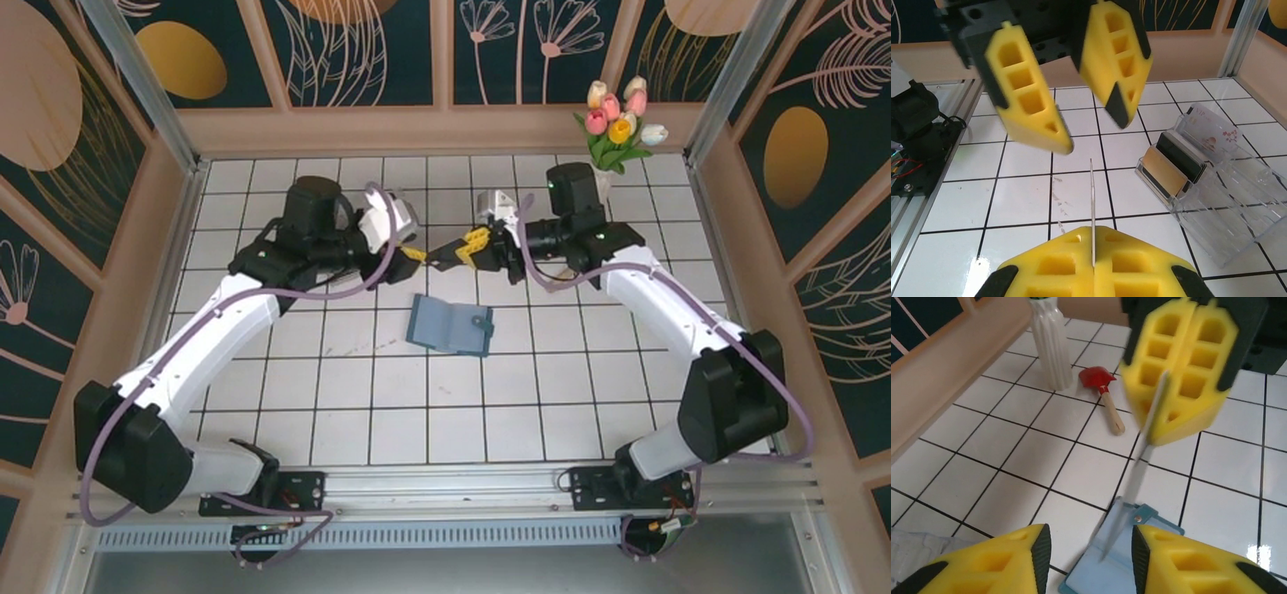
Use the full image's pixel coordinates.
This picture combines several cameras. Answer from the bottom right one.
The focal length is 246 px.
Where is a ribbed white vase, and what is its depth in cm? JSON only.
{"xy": [1049, 343], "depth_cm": 43.0}
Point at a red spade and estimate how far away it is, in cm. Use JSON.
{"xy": [1101, 380], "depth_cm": 49.3}
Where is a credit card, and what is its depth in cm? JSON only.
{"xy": [1148, 439], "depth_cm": 11.7}
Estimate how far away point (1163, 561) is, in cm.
6.5
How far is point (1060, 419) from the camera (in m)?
0.48
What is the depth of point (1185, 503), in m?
0.36
